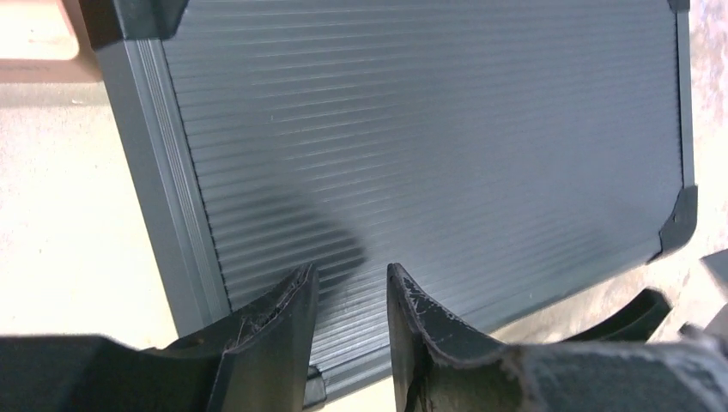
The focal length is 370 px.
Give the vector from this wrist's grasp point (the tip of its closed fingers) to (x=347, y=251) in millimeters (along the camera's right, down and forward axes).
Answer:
(-2, -7, 7)

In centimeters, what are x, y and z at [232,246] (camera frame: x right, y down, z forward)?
(-5.1, 1.4, 13.8)

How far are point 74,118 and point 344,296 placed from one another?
0.570 feet

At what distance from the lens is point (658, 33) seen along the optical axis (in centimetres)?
22.5

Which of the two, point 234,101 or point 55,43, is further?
point 55,43

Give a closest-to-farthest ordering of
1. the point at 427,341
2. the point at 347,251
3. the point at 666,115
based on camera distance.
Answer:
the point at 427,341
the point at 347,251
the point at 666,115

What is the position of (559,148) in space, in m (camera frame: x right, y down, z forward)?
(0.102, -0.033, 0.197)

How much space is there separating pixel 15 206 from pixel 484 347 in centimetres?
23.8

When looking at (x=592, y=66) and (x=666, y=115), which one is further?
(x=666, y=115)

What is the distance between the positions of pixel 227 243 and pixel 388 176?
71mm

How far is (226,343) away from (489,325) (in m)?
0.15

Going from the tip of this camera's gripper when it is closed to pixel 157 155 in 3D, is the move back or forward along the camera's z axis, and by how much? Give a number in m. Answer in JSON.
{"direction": "back", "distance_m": 0.022}

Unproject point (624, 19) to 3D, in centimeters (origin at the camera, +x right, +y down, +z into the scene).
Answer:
(14.8, -11.0, 21.2)

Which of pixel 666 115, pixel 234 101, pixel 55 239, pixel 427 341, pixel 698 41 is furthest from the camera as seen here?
pixel 698 41

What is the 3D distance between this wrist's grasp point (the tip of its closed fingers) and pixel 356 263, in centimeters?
1.0

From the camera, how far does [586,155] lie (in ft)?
0.68

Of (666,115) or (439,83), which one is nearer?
(439,83)

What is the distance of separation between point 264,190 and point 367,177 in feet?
0.14

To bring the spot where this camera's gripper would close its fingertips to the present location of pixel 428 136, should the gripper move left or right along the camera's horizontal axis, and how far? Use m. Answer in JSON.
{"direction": "right", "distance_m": 0.034}

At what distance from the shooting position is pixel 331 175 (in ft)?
0.49

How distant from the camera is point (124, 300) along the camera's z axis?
21.1 centimetres

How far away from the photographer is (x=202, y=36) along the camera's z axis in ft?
0.42

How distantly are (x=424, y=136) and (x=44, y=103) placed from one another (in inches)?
7.69

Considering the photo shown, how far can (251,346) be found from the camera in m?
0.07

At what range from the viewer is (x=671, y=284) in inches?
16.45

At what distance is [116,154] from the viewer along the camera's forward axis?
20.3 cm

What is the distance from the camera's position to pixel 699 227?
0.43 meters
